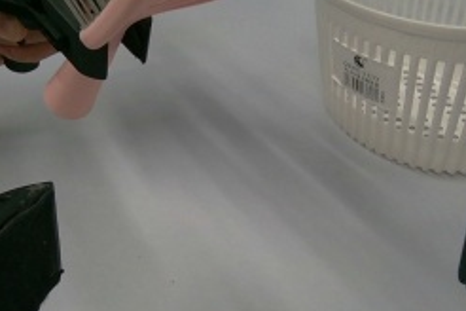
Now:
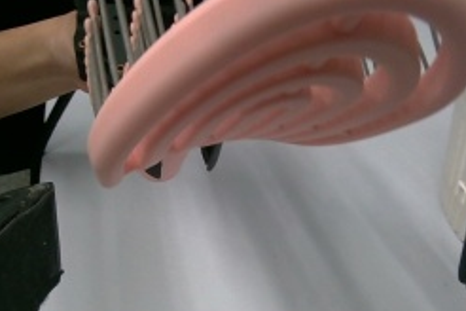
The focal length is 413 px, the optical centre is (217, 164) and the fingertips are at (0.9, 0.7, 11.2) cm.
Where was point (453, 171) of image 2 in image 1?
[326, 67]
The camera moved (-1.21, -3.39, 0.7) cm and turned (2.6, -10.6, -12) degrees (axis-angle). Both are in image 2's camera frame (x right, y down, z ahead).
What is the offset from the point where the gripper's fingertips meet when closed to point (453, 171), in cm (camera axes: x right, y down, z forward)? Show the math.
Same point in image 1: (326, 67)
Lens distortion: small
With the camera's turn undone = (326, 67) rotated by (-2.6, 10.6, 12) degrees = (429, 115)
Parallax in y = 115 − 171 = -56 px
Pixels from centre = 115 − 164 = -49 px
Depth = (focal length × move down − pixels from centre × move ahead) ÷ parallax = (413 × (-3.39) − (-49) × 0.7) ÷ (-56) = (-1400.07 − (-34.3)) ÷ (-56) = -1365.77 ÷ (-56) = 24.4 cm
Right of the camera = (x − centre x) × depth ÷ focal length = (453 − 217) × 24.4 ÷ 413 = 13.9 cm
Down from the camera = (y − centre y) × depth ÷ focal length = (171 − 164) × 24.4 ÷ 413 = 0.4 cm
Offset = (right, down, depth) − fingertips = (13.9, 0.4, 24.4) − (0.9, 0.7, 11.2) = (13.0, -0.3, 13.2) cm
Between the fingers? no
